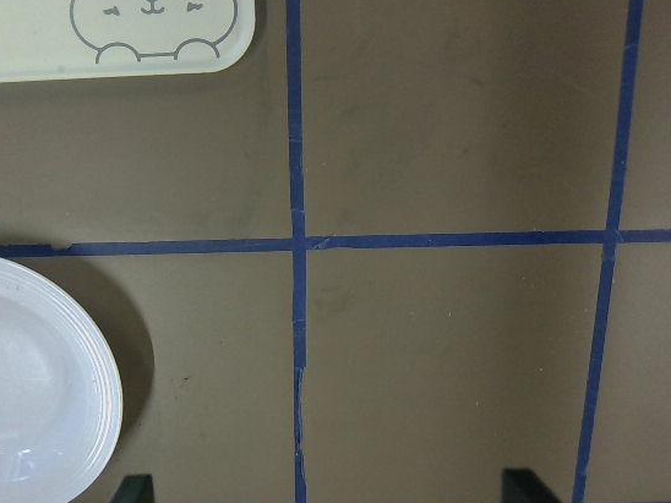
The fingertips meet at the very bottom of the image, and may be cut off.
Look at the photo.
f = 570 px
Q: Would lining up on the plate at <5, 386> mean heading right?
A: Nope
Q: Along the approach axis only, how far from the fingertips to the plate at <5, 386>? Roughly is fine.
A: Approx. 29 cm.
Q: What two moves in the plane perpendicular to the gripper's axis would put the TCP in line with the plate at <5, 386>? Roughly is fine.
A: Left 24 cm and down 6 cm.
